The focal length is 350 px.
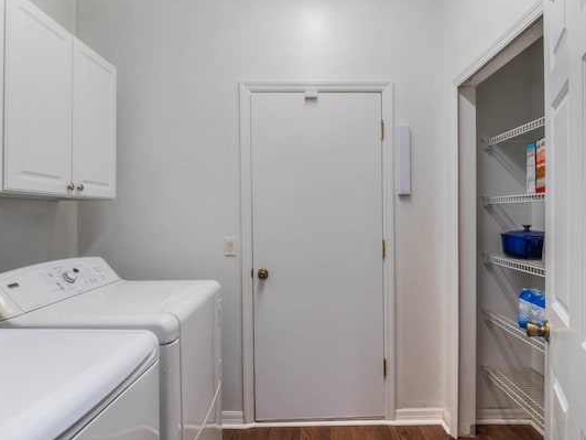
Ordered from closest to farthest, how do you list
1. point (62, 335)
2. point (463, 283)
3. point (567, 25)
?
point (567, 25) < point (62, 335) < point (463, 283)

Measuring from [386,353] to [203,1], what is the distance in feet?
7.64

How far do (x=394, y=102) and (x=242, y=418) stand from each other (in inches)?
80.9

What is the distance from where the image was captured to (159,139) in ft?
6.97

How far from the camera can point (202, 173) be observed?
83.4 inches

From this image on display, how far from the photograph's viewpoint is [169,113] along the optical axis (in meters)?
2.12

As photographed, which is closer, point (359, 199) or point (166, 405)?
point (166, 405)

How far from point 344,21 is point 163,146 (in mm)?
1292

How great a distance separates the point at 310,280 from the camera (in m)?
2.09

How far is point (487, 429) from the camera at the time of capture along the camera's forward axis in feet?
6.50

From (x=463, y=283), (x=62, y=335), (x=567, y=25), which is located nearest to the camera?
(x=567, y=25)

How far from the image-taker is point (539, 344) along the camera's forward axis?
1.69 m

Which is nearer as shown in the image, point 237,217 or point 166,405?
point 166,405

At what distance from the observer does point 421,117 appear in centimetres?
206

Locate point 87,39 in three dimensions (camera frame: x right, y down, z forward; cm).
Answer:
(-119, -105, 212)

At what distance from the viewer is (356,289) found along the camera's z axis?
6.82ft

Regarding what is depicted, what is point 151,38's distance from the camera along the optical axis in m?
2.11

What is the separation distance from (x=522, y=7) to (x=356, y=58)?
0.95m

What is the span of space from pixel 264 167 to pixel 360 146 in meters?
0.58

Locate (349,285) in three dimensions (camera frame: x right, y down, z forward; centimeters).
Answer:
(34, 38, 208)

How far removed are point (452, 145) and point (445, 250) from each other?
596 mm

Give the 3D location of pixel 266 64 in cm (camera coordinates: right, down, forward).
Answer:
(-15, -91, 208)

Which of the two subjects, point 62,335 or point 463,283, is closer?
point 62,335
